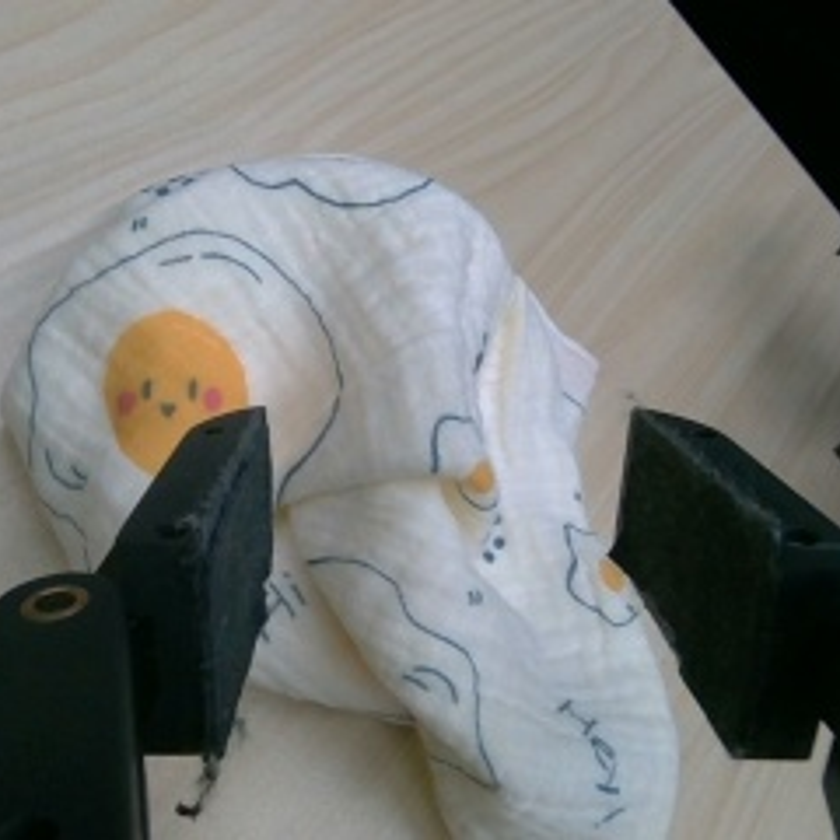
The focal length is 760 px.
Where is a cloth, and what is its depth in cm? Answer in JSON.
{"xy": [411, 509], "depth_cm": 15.3}
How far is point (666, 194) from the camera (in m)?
0.316
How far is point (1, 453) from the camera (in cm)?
16.2
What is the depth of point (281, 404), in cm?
16.0
